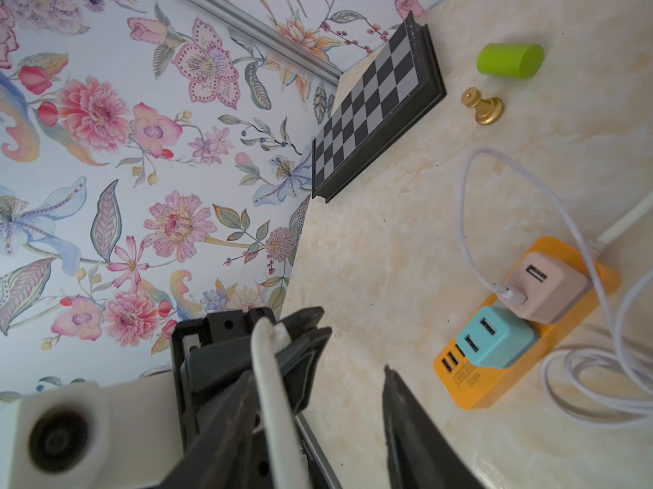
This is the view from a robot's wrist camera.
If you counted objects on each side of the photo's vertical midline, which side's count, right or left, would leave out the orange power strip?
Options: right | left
left
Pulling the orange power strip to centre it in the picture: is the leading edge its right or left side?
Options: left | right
left
